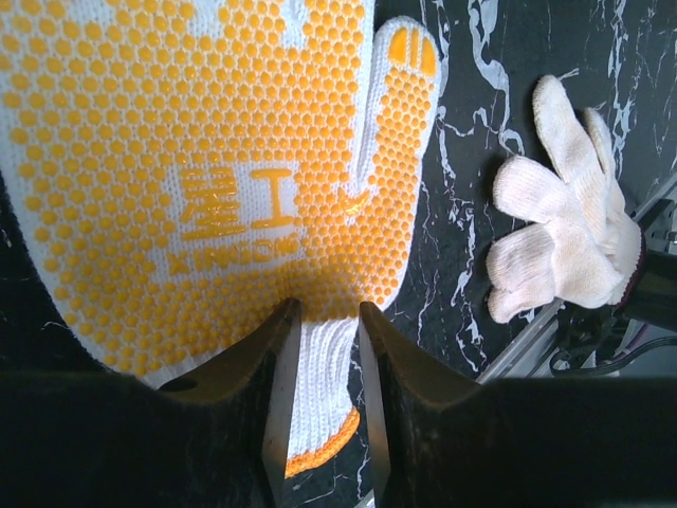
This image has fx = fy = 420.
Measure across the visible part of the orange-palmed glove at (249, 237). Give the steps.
Real span ≈ 12.0 cm
Opposite edges: (24, 237), (410, 237)
Apparent span = 410 − 24 = 386 px
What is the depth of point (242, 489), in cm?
7.0
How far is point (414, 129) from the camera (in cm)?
15.6
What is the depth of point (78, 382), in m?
0.034
